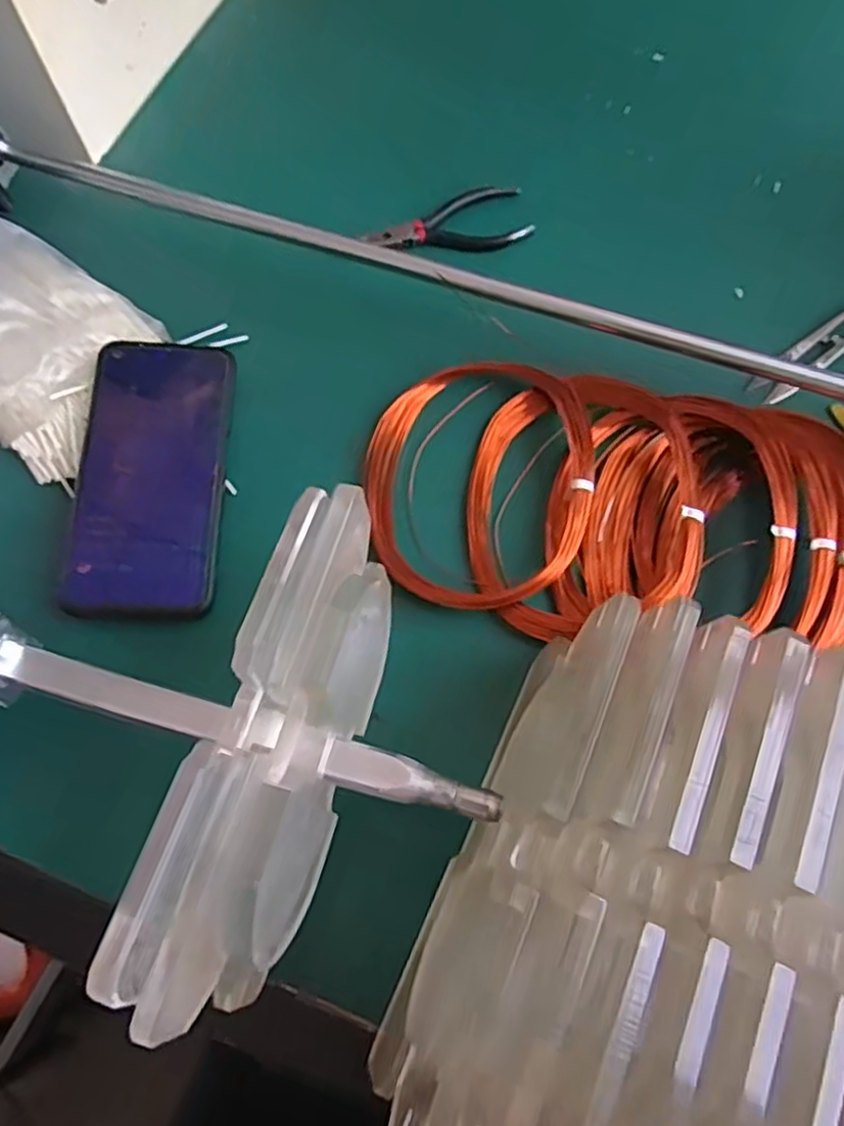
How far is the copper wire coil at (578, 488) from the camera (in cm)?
39.0
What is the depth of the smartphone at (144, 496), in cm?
38.9
